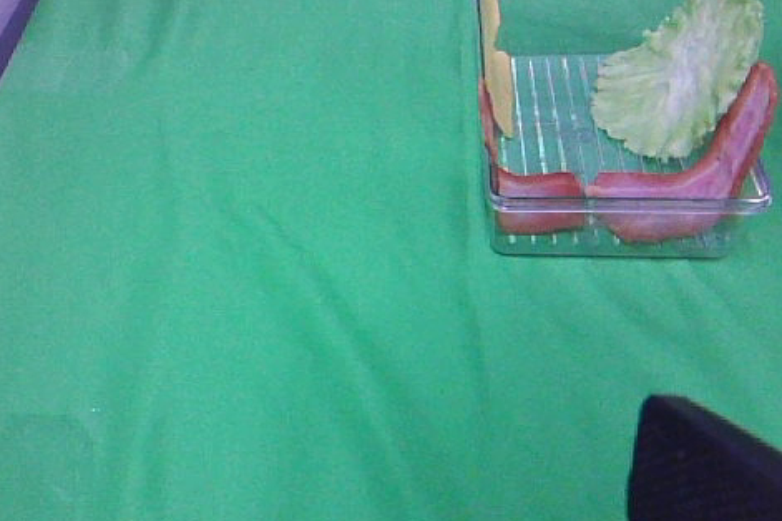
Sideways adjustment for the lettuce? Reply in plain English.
Close to 8.8in to the right.
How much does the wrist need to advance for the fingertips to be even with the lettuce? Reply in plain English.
It's 14.9in.
